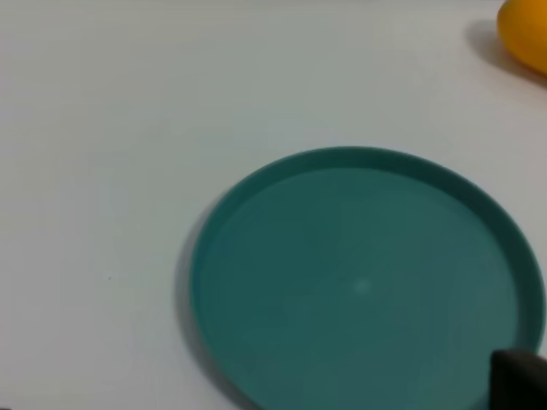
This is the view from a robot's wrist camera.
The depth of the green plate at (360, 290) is 43.5 cm.
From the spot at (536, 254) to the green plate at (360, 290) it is 13.3 cm.
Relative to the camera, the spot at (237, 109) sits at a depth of 56.0 cm.
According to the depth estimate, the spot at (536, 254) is 46.8 cm from the camera.
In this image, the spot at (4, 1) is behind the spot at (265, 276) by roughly 21.6 cm.
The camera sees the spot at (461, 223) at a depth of 47.6 cm.
